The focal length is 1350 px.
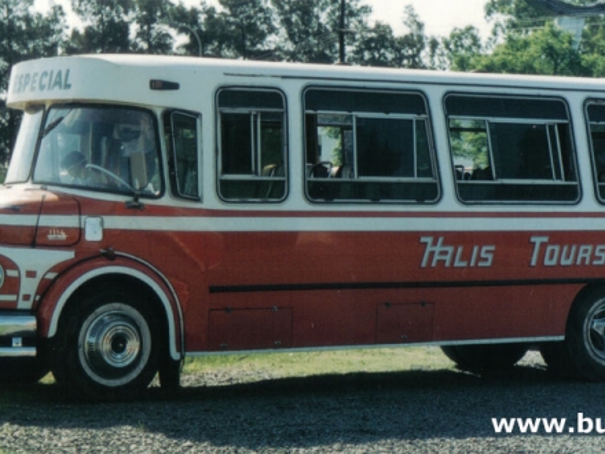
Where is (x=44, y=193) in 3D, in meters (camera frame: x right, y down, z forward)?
(-2.09, -0.27, 11.08)

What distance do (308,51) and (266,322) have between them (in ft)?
107

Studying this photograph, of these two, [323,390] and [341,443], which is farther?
[323,390]

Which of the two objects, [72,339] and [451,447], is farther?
[72,339]

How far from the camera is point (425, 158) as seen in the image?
1262cm

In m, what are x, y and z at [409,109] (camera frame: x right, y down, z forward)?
(0.99, -1.09, 12.58)

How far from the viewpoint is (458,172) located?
1280 cm

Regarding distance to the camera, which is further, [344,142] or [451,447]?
[344,142]

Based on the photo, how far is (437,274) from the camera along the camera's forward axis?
1263 cm

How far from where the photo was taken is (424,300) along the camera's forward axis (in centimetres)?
1256

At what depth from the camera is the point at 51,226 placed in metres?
10.9

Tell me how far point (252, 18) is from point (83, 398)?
109 ft

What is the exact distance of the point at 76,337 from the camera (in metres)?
11.0

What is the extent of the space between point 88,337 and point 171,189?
141cm

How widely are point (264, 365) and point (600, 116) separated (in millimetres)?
4446

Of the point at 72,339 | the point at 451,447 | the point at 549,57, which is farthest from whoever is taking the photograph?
the point at 549,57

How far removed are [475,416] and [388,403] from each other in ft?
3.21

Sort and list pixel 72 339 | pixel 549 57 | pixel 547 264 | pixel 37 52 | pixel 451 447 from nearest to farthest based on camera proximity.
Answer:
pixel 451 447 < pixel 72 339 < pixel 547 264 < pixel 37 52 < pixel 549 57

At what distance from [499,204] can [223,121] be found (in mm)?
3007

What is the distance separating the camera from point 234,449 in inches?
347

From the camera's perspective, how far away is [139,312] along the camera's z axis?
37.0 ft

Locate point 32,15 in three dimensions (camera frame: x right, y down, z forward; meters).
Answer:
(-4.62, -3.61, 23.37)

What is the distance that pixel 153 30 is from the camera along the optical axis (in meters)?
38.3
